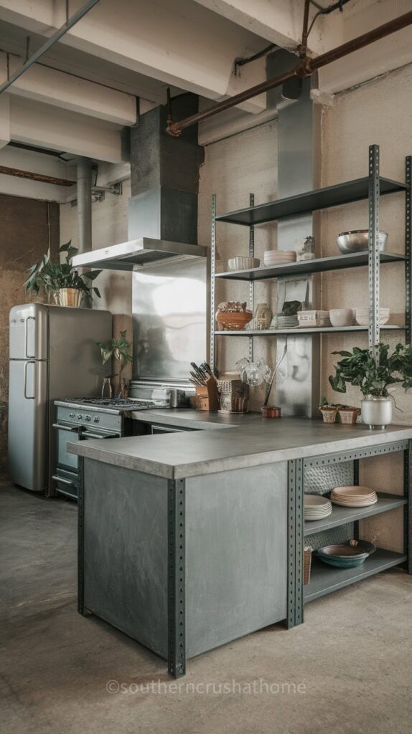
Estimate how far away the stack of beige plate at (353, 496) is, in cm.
344.3
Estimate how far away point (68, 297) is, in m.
6.059
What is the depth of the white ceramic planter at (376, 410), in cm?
337.5
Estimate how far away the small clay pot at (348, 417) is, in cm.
370.5
